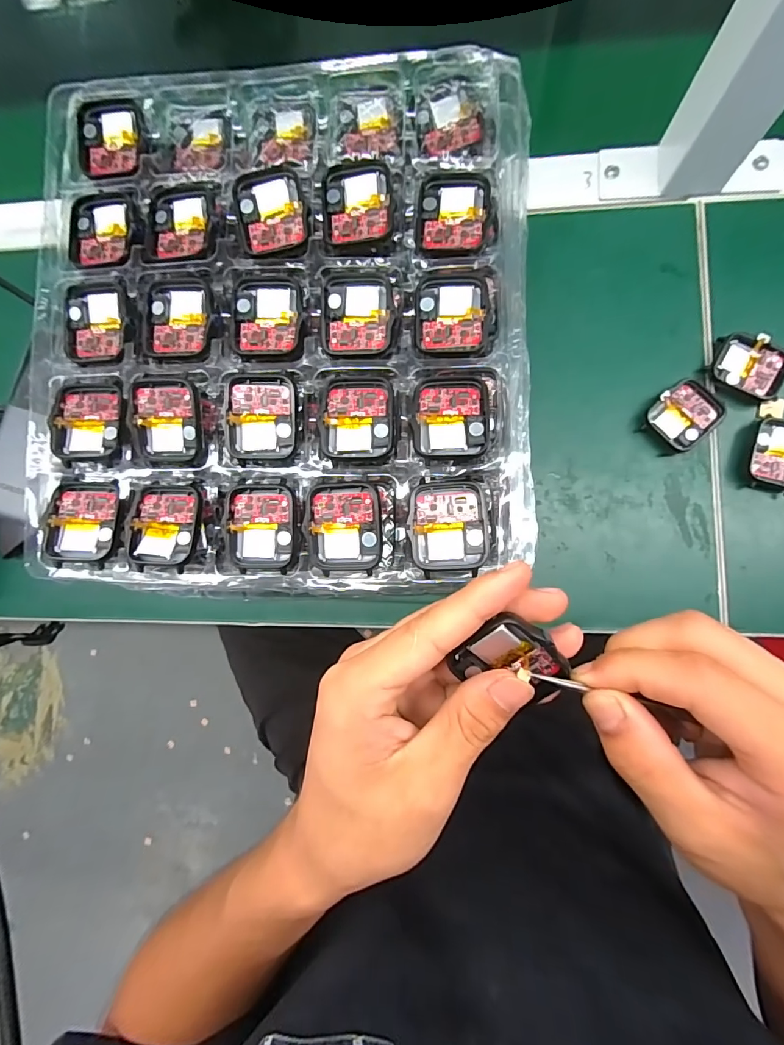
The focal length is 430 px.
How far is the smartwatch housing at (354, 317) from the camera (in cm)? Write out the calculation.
Edge pixels: (360, 278), (359, 357)
True span ≈ 4.2 cm
Span in the image = sqrt((360 - 359)^2 + (357 - 278)^2) = 79 px
Distance from the camera = focal length * true span / span in the image = 430 * 4.2 / 79 = 22.9 cm
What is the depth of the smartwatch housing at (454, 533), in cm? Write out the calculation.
Edge pixels: (449, 483), (449, 571)
True span ≈ 4.3 cm
Span in the image = 571 - 483 = 88 px
Distance from the camera = focal length * true span / span in the image = 430 * 4.3 / 88 = 21.0 cm
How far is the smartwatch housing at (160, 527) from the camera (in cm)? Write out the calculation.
Edge pixels: (164, 488), (164, 567)
True span ≈ 4.2 cm
Span in the image = 567 - 488 = 79 px
Distance from the camera = focal length * true span / span in the image = 430 * 4.2 / 79 = 22.9 cm
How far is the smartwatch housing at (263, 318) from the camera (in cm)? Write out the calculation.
Edge pixels: (267, 282), (267, 356)
True span ≈ 4.0 cm
Span in the image = 356 - 282 = 74 px
Distance from the camera = focal length * true span / span in the image = 430 * 4.0 / 74 = 23.2 cm
